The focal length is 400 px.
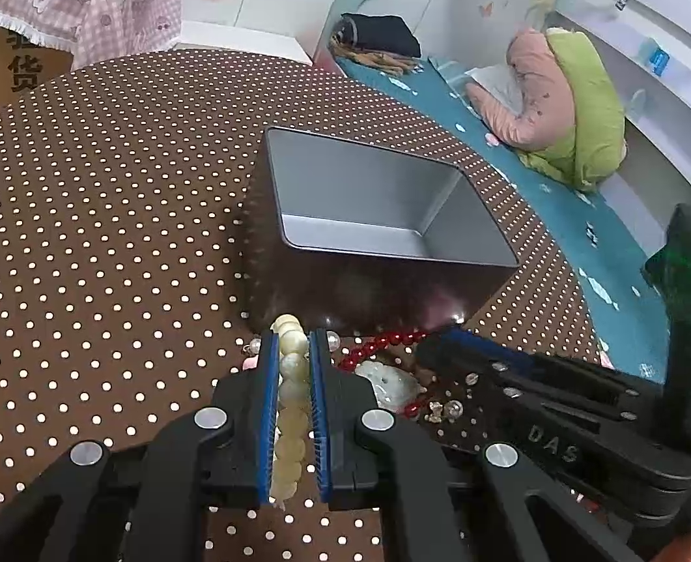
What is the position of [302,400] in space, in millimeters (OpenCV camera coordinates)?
(-13, 37, 121)

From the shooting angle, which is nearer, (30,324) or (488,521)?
(488,521)

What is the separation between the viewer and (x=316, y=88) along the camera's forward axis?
43.7 cm

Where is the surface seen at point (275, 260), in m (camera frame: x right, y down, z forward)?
(-0.030, -0.009, 0.172)

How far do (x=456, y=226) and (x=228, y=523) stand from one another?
232mm

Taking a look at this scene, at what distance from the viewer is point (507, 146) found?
4.766 ft

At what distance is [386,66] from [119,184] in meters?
1.45

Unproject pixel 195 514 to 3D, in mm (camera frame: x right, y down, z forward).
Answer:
(-23, 40, 56)

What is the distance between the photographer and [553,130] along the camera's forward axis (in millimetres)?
1304

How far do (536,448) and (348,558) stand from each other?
99 mm

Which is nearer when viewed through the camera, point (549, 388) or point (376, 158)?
point (549, 388)

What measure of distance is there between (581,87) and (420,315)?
154.5 centimetres

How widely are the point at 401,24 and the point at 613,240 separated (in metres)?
1.24

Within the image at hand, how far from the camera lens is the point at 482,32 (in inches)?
66.11

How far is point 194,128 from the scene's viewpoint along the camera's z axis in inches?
11.86

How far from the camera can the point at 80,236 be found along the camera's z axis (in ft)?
0.65

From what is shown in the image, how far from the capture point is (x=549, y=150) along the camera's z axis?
1.36 m

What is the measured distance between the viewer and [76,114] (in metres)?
0.26

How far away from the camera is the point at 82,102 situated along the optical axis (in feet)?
0.88

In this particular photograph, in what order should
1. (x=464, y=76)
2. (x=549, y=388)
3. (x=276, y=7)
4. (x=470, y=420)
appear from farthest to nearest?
1. (x=464, y=76)
2. (x=276, y=7)
3. (x=470, y=420)
4. (x=549, y=388)

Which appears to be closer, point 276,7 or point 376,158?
point 376,158

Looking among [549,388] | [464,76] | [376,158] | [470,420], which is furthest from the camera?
[464,76]

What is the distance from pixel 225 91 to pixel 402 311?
29.0 centimetres
